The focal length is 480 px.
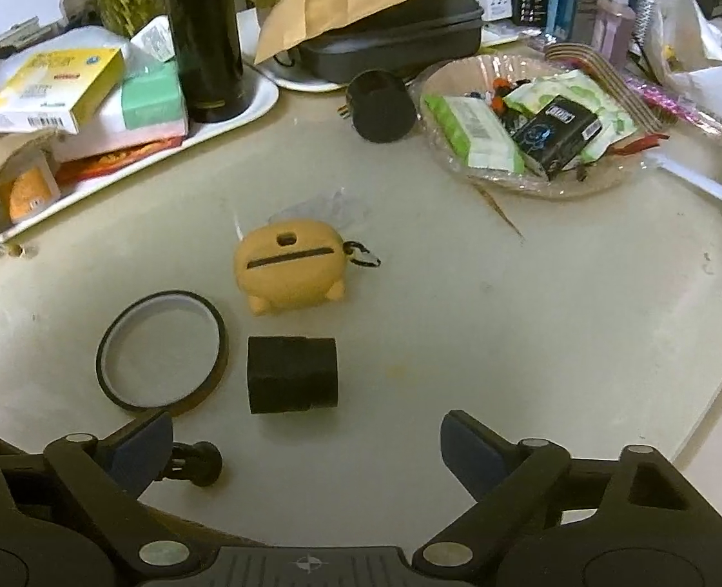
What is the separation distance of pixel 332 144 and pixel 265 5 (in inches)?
12.44

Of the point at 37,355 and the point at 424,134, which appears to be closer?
the point at 37,355

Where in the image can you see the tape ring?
(163, 358)

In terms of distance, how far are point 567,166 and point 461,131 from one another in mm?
97

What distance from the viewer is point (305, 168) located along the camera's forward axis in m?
0.403

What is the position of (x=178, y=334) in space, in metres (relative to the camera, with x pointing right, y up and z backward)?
(-0.118, -0.027, -0.297)

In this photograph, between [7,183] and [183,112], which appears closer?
[7,183]

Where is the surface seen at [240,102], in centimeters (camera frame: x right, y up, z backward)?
(-11.6, 19.2, -44.4)

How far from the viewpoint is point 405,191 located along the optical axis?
38.4 centimetres

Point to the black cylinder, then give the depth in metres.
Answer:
(293, 382), 0.238 metres

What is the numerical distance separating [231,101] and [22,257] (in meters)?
0.247

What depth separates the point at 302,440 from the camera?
0.257m

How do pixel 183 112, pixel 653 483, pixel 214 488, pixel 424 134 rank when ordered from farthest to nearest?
pixel 424 134 → pixel 183 112 → pixel 214 488 → pixel 653 483

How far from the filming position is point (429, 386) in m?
0.279

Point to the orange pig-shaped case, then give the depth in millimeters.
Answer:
(292, 265), 287 millimeters

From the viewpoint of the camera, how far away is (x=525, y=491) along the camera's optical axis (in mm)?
75

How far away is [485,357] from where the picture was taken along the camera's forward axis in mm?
291

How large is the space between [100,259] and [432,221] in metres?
0.259

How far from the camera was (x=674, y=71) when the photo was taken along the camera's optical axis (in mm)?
445

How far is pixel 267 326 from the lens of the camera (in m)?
0.302

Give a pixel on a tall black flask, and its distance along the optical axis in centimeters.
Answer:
[202, 13], 36.0 centimeters
